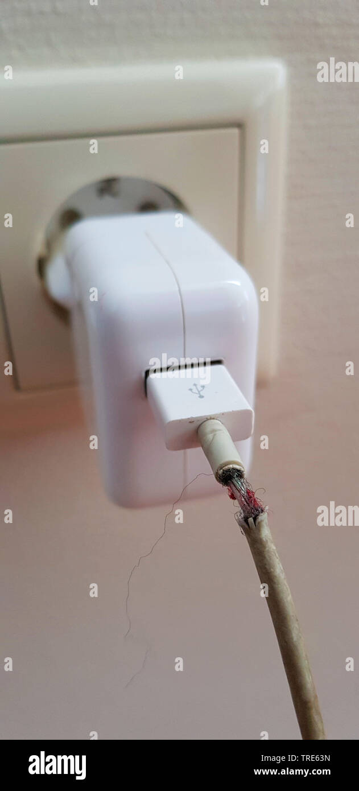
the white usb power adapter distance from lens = 5.4 inches
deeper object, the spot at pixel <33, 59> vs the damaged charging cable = the spot at pixel <33, 59>
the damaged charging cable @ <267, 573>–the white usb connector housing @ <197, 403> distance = 1.1 inches
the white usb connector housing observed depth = 5.2 inches
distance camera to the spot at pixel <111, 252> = 5.7 inches
